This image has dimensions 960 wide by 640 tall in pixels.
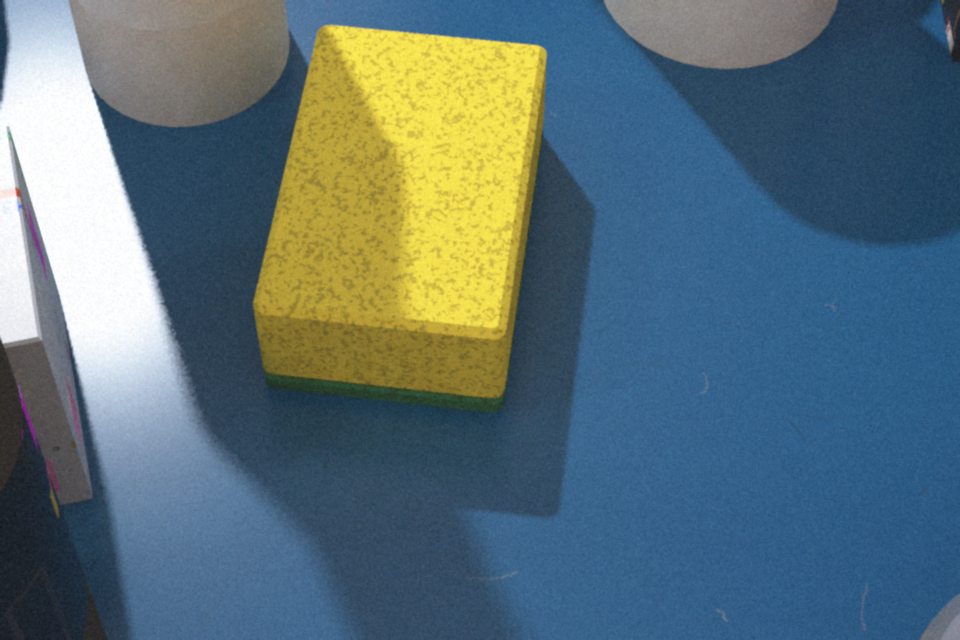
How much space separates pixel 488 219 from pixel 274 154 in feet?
0.284

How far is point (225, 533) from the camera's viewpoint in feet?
1.607

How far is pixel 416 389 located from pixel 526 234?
55 millimetres

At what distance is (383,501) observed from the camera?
0.495 m

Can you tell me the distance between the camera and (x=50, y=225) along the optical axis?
1.783 ft

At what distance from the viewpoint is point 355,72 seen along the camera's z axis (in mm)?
526

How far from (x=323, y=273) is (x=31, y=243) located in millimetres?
71

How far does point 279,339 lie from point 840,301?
0.495 ft

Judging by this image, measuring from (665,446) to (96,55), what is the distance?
0.192m

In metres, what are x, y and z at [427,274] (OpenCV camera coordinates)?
(-0.013, -0.011, 0.489)

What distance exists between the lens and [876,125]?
564mm

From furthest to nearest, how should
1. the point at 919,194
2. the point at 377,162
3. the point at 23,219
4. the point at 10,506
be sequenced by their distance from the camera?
the point at 919,194 → the point at 377,162 → the point at 23,219 → the point at 10,506

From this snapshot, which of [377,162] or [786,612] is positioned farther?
[377,162]

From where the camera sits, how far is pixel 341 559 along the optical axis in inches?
19.13

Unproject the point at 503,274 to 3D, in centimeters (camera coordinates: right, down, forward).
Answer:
(0.6, -1.1, 48.9)

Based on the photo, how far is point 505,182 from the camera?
0.505m

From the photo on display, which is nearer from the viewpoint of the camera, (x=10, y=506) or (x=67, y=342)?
(x=10, y=506)

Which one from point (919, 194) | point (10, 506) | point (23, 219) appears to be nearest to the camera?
point (10, 506)

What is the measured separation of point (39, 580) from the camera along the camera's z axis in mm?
396

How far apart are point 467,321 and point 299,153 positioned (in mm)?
68

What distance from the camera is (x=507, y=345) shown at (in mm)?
495

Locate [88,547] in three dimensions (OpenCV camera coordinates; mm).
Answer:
(-96, 56, 488)
